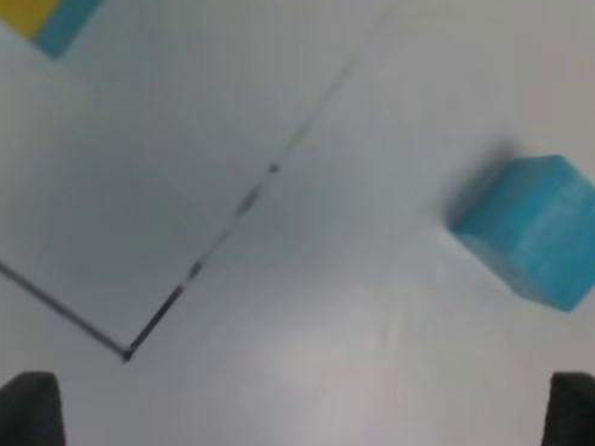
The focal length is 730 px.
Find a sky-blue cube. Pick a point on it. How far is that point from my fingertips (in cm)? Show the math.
Where the fingertips would meet: pixel (309, 397), depth: about 12.4 cm
Sky-blue cube: pixel (542, 227), depth: about 25.8 cm
Forward = object depth - fingertip depth = 25.8 - 12.4 = 13.4 cm
Right of the fingertips: about 8.6 cm
Down from the fingertips: about -2.8 cm
Total distance = sqrt(forward^2 + right^2 + down^2) = sqrt(13.4^2 + 8.6^2 + (-2.8)^2) = 16.2 cm
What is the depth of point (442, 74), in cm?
28.9
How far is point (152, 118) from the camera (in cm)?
27.8
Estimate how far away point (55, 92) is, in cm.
27.4
